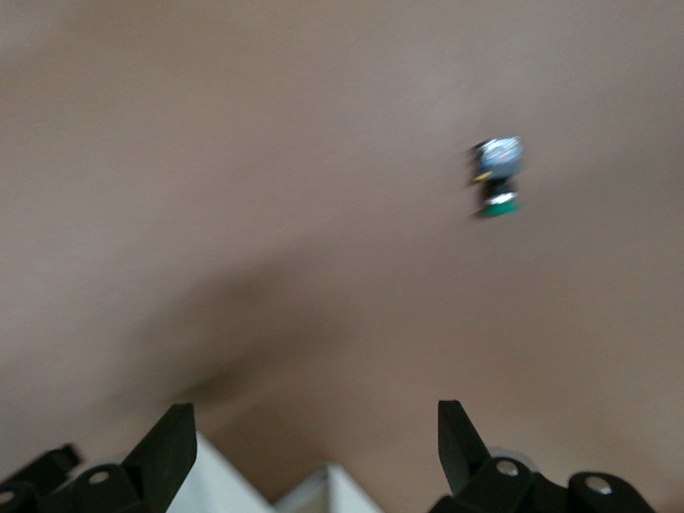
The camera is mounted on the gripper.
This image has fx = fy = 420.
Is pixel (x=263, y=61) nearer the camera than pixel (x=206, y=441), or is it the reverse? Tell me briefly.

Pixel (x=263, y=61) is nearer the lens.

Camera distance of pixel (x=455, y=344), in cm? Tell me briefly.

It's about 49.3 cm away.

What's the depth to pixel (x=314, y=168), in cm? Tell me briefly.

About 45.1 cm.

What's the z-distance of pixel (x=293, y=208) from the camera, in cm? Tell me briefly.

Maybe 45.7 cm.

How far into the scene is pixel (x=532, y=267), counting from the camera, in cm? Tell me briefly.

Roughly 48.2 cm from the viewpoint.

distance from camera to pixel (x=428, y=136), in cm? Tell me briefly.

45.1 cm, roughly.

